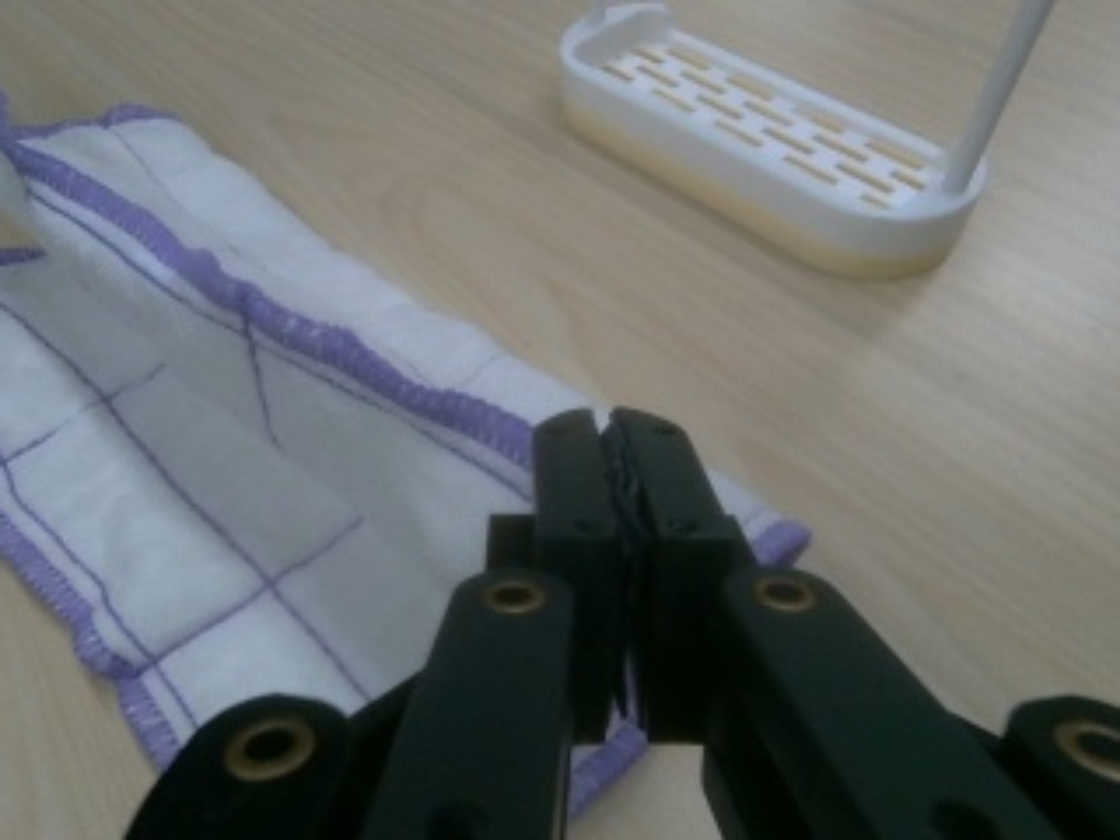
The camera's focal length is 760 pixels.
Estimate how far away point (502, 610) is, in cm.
6.8
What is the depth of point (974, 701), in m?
0.169
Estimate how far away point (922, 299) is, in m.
0.242
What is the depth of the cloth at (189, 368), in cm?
22.5
